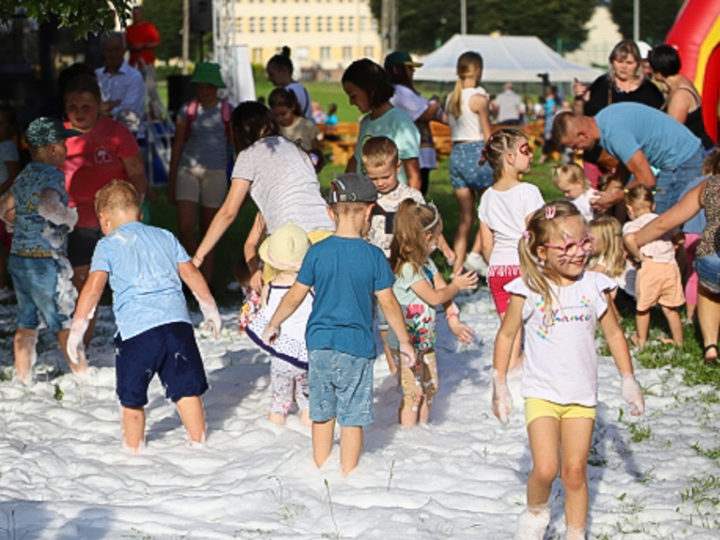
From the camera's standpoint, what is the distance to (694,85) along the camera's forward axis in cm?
1810

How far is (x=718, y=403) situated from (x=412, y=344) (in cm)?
239

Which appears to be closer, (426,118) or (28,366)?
(28,366)

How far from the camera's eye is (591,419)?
27.7 ft

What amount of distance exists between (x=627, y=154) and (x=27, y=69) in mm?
22892

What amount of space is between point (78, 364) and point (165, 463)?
10.3ft

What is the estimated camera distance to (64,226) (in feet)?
43.2

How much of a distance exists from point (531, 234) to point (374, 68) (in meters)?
5.12

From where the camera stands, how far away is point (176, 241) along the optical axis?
10791 millimetres

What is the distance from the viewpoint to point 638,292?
14821 millimetres

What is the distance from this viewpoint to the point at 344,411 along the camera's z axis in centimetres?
990

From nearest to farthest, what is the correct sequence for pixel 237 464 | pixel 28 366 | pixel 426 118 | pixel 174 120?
pixel 237 464
pixel 28 366
pixel 426 118
pixel 174 120

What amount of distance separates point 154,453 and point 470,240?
1304cm

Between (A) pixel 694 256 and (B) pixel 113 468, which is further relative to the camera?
(A) pixel 694 256

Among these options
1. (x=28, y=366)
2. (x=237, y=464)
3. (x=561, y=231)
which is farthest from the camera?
(x=28, y=366)

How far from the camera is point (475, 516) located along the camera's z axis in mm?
9369

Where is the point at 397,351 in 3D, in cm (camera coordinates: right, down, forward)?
(22, 47, 1190)

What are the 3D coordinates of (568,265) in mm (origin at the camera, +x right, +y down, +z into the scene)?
(853, -19, 8443)

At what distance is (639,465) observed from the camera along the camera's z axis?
1073cm

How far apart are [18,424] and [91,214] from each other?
234cm

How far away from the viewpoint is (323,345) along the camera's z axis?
979 centimetres

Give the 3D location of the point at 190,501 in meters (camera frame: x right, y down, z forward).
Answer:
(-0.80, 1.08, 9.69)

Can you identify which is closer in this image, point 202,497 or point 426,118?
point 202,497
